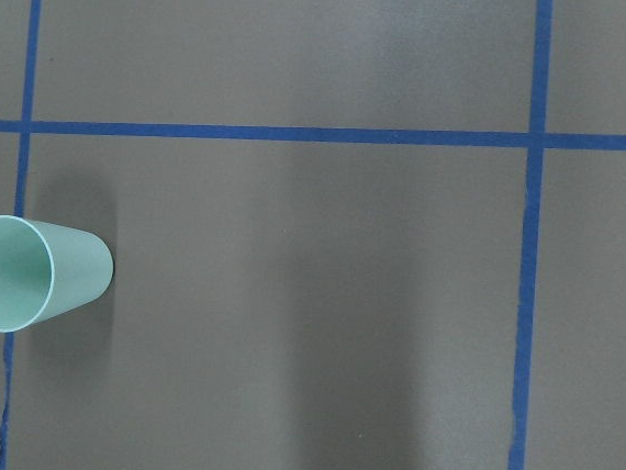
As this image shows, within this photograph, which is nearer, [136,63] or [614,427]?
[614,427]

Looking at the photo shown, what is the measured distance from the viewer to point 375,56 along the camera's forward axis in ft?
1.189

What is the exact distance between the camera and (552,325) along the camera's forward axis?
1.116 feet

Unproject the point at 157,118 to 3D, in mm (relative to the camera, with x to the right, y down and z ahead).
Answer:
(-123, -92, 396)

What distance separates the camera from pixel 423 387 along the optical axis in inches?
14.05

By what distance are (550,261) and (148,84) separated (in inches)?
12.78

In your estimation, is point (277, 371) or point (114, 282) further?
point (114, 282)

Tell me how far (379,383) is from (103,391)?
0.220 meters

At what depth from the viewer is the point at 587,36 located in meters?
0.334

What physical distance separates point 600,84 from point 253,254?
264 mm

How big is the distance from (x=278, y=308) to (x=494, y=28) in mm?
249

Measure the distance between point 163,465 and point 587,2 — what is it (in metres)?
0.451

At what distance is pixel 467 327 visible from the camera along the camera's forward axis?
1.151 feet

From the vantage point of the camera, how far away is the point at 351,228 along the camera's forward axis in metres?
0.367

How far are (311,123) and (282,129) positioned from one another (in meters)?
0.022

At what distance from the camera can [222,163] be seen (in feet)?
1.265

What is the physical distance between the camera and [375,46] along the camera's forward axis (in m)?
0.362

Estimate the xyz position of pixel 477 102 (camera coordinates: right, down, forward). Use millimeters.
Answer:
(113, -91, 349)

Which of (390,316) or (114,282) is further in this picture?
(114,282)

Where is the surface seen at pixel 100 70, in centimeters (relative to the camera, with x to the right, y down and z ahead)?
(-17.3, -13.4, 40.6)

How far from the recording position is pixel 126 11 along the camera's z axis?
1.315 feet
